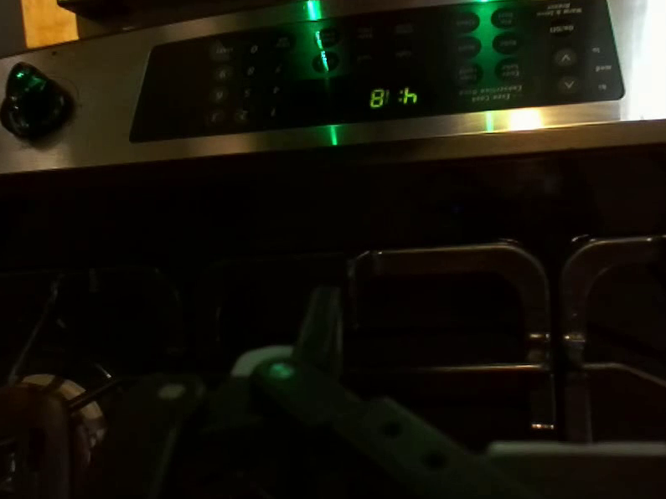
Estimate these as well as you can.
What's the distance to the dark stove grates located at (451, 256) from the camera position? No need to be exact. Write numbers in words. Three hundred thirty-four millimetres
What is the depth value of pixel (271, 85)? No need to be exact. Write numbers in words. Three hundred fifty-three millimetres
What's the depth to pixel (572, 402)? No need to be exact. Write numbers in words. Three hundred sixteen millimetres
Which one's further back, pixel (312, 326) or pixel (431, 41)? Pixel (431, 41)
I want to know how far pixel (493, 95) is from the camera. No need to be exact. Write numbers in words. Three hundred twenty-one millimetres
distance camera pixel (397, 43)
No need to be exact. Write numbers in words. Three hundred forty-three millimetres
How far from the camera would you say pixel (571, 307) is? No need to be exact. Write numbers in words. Three hundred twenty-one millimetres
